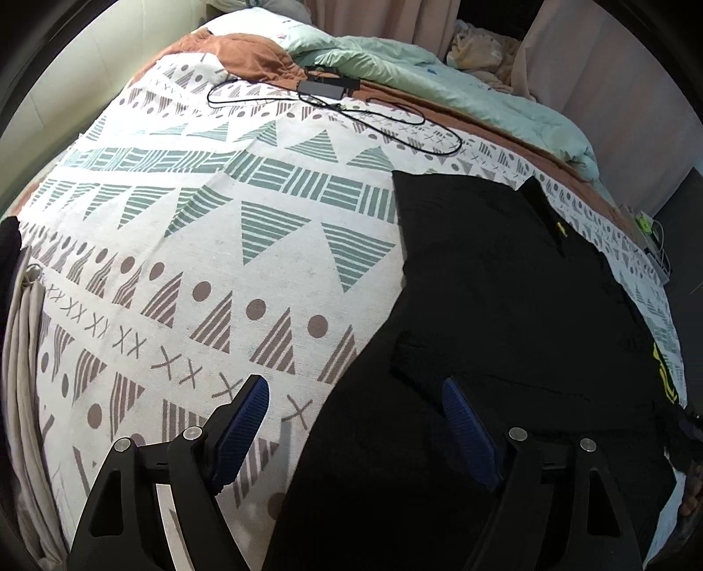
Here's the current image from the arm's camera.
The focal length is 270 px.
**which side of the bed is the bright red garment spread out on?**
the garment spread out on the right side of the bed is actually black, not bright red.

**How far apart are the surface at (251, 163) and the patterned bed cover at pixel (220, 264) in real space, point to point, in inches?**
5.9

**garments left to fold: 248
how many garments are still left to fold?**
there are 248 garments left to fold.

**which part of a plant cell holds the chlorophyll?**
the chloroplasts

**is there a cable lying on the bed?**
yes, there's a cable looped near the far end of the bed.

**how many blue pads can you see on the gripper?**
two blue pads

